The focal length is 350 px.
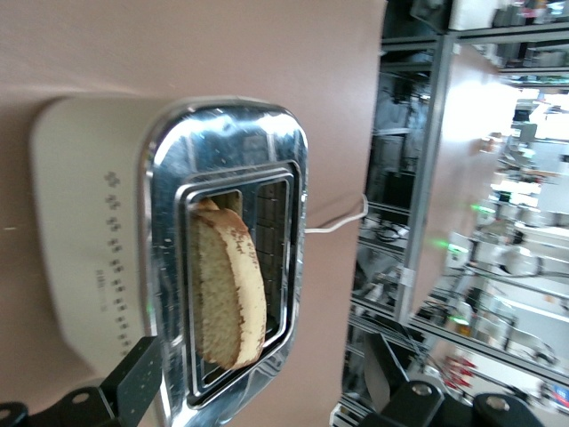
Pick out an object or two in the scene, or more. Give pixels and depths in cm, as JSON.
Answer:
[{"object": "bread", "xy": [227, 294], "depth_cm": 20.7}, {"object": "cream toaster", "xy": [90, 231], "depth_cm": 21.6}]

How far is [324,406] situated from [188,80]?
878 millimetres

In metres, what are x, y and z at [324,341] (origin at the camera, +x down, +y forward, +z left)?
(0.302, 0.822, -0.091)

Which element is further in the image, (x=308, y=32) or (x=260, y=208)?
(x=308, y=32)

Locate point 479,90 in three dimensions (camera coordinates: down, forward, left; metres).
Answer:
(-0.616, 1.686, -0.954)

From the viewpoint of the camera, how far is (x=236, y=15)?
41.1 cm

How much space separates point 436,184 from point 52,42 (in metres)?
1.38

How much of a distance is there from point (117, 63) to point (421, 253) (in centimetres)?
139.8

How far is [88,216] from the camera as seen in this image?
0.21m

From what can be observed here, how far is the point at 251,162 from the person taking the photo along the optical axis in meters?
0.23

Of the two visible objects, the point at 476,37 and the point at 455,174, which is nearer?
the point at 476,37

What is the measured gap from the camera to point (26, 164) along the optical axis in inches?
10.81

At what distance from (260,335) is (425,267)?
1.50 meters

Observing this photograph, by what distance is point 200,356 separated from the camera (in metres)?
0.23

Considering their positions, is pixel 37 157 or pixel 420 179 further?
pixel 420 179

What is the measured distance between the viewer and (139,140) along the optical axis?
6.85 inches

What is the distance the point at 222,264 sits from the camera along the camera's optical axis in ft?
0.67

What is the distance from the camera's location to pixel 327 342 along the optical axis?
0.83 meters
